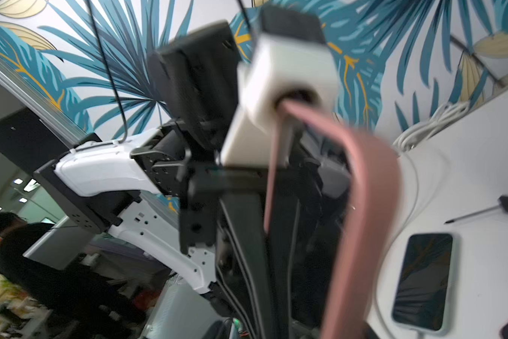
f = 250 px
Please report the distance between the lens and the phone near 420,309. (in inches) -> It's about 14.0 in away.
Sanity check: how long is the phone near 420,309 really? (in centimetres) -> I'd put the phone near 420,309 at 14.4 cm.
